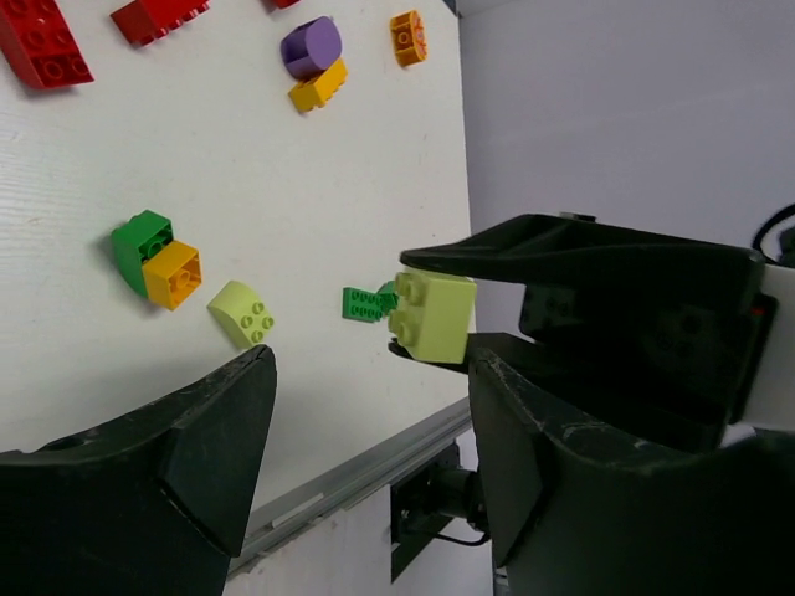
Is it false that the yellow-green lego seen at (429, 322) is closer to the camera than the yellow lego seen at (311, 93)?
1: yes
2: no
2
Moving straight at a fixed speed, which of the yellow lego seen at (311, 93) or the yellow-green lego seen at (429, 322) would take the camera fewer seconds to touch?
1: the yellow-green lego
2: the yellow lego
1
